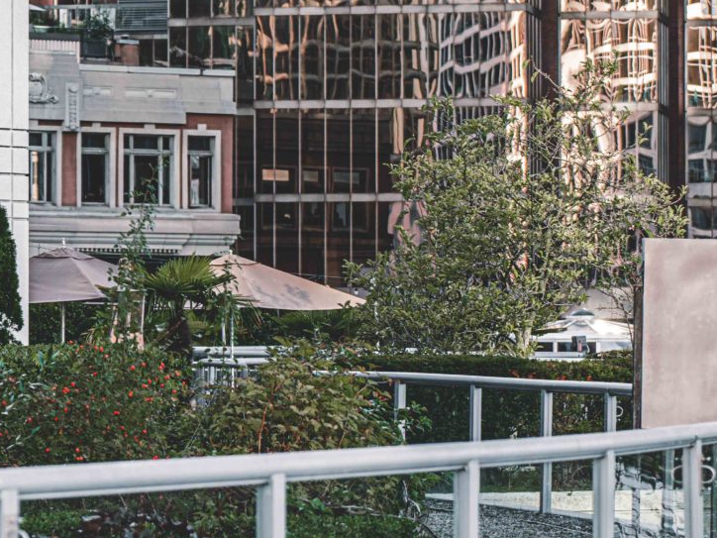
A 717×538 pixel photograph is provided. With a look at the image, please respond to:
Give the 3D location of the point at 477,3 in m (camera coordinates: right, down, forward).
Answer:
(4.30, -9.66, 69.83)

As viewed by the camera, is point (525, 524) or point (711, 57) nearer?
point (525, 524)

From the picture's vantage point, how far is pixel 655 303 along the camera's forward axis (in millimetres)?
13147

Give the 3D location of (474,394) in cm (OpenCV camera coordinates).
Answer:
(93, 102, 1558)

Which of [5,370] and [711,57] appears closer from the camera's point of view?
[5,370]

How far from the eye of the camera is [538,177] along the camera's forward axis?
113ft

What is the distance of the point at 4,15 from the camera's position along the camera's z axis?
1005 inches

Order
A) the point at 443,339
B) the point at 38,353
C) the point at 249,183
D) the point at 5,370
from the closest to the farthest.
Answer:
the point at 5,370 → the point at 38,353 → the point at 443,339 → the point at 249,183

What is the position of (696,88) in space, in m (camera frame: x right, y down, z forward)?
(12.44, -6.69, 72.13)

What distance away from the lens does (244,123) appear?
70.3 meters

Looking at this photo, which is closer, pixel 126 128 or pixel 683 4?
pixel 126 128

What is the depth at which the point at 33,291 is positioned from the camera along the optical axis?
98.9ft

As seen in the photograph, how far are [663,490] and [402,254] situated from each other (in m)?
23.6

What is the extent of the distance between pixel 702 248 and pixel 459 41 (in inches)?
2253

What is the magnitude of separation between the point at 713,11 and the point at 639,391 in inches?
2403

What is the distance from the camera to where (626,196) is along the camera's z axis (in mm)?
35567

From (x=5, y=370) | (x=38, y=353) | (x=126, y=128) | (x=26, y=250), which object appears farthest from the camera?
(x=126, y=128)

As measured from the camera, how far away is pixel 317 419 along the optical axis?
42.0 feet

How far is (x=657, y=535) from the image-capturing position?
8.08 metres

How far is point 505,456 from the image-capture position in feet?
22.6

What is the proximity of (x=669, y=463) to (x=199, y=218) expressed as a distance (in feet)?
143

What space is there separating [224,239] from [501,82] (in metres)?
20.5

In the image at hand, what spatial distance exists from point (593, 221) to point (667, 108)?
3885 centimetres
